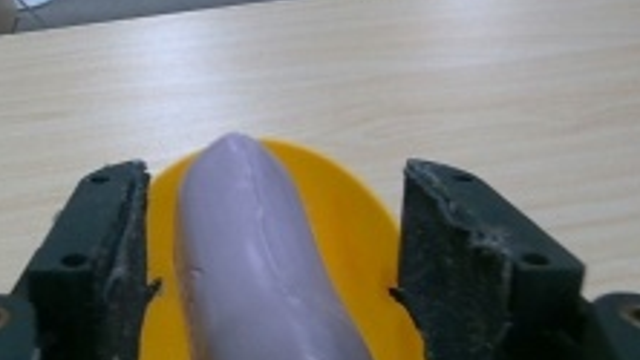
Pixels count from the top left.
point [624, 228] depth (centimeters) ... 24.7
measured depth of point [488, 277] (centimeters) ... 7.9
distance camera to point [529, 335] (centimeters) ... 7.6
